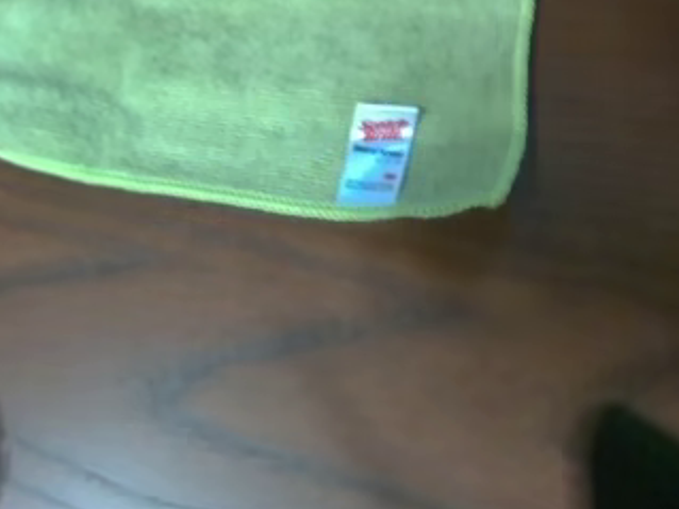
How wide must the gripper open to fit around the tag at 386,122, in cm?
2.0
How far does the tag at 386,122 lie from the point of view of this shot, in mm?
238
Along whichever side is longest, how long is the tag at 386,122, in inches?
1.4
